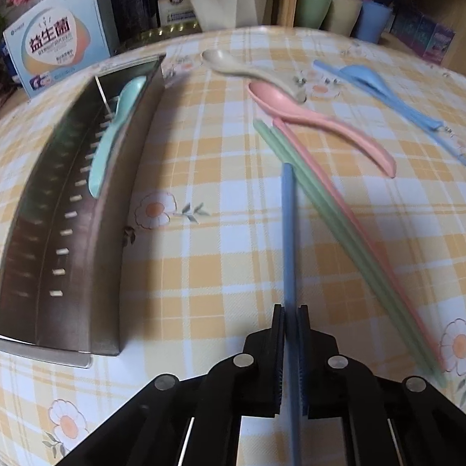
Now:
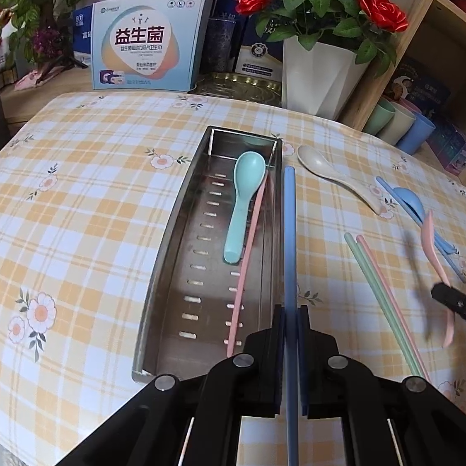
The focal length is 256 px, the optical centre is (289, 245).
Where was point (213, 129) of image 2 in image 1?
[97, 76]
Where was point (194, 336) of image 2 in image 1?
[61, 293]
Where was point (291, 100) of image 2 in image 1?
[205, 23]
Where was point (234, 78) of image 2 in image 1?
[159, 32]
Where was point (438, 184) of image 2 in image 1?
[410, 65]
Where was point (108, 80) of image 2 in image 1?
[38, 85]
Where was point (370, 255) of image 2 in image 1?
[292, 139]
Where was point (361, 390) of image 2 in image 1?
on the gripper
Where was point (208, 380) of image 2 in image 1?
on the gripper
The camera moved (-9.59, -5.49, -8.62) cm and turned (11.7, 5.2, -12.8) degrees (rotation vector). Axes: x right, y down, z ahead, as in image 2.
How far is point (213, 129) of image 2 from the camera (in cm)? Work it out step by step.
Match in image 1: (97, 76)
Lens distortion: too large to triangulate
Depth by eye ≈ 28.3 cm
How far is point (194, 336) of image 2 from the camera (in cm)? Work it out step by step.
Match in image 1: (61, 293)
Lens distortion: too large to triangulate
Depth by eye ≈ 18.7 cm
